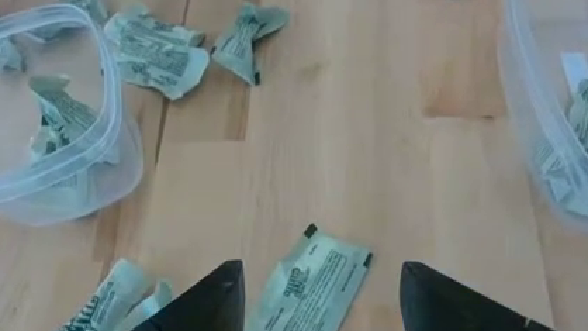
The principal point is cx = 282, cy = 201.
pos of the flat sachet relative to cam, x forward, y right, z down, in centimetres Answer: (18.6, 1.0, 4.2)
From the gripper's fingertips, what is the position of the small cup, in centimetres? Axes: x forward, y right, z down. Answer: (14.0, -15.2, -6.8)
